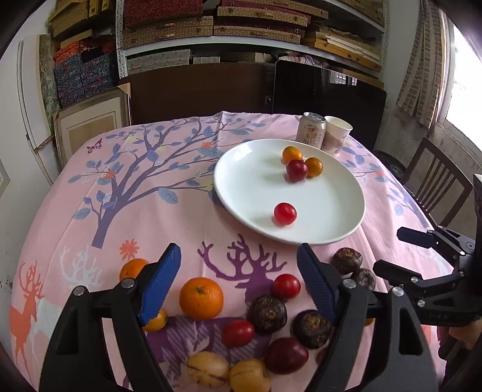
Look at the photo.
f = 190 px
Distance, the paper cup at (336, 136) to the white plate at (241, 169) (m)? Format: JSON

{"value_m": 0.238}

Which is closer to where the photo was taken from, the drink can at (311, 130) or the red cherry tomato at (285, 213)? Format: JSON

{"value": "red cherry tomato"}

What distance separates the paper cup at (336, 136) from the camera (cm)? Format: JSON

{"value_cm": 36.3}

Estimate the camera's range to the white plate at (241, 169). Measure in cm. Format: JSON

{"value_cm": 32.7}

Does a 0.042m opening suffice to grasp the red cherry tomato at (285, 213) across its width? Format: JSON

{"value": true}

